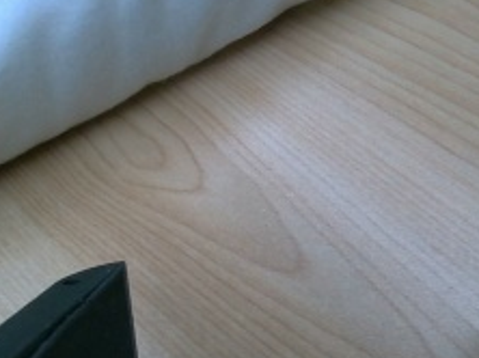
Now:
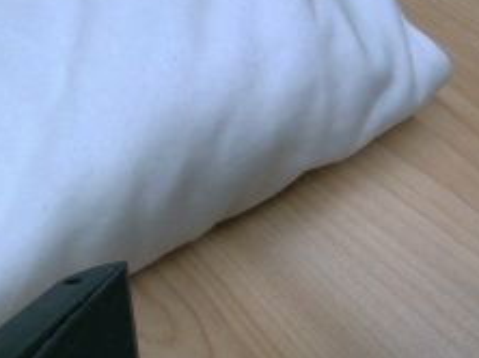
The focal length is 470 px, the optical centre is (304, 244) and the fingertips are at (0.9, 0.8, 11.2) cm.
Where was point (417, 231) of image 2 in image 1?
[410, 60]
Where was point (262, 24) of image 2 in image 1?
out of view
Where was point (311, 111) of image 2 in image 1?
out of view
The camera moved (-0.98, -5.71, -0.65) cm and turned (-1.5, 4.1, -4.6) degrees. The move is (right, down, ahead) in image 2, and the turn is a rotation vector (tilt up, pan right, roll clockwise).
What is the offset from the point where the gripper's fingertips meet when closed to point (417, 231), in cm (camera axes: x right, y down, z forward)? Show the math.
Match in image 1: (410, 60)
Lens distortion: small
Corrected for the turn = (410, 60) rotated by (1.5, -4.1, 4.6) degrees = (391, 56)
Shift in y = 56 - 231 = -175 px
Pixels from centre = 56 - 244 = -188 px
Depth = (focal length * move down - pixels from centre * move ahead) / shift = (470 * (-5.71) - (-188) * (-0.65)) / (-175) = (-2683.7 - 122.2) / (-175) = -2805.9 / (-175) = 16.0 cm
Right of the camera = (x - centre x) * depth / focal length = (417 - 304) * 16.0 / 470 = 3.8 cm
Down from the camera = (y - centre y) * depth / focal length = (231 - 244) * 16.0 / 470 = -0.4 cm
Offset = (right, down, depth) - fingertips = (3.8, -0.4, 16.0) - (0.9, 0.8, 11.2) = (2.9, -1.2, 4.8) cm
Would closing now pinch that exact spot? no
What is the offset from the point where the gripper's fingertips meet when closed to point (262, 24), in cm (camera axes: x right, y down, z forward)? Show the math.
Match in image 1: out of view, so can't triangulate
Estimated depth ≈ 12.5 cm
Right of the camera = (x - centre x) * depth / focal length = (262 - 304) * 12.5 / 470 = -1.1 cm
Down from the camera = (y - centre y) * depth / focal length = (24 - 244) * 12.5 / 470 = -5.9 cm
Offset = (right, down, depth) - fingertips = (-1.1, -5.9, 12.5) - (0.9, 0.8, 11.2) = (-2.0, -6.7, 1.3) cm
Would closing now pinch that exact spot? no
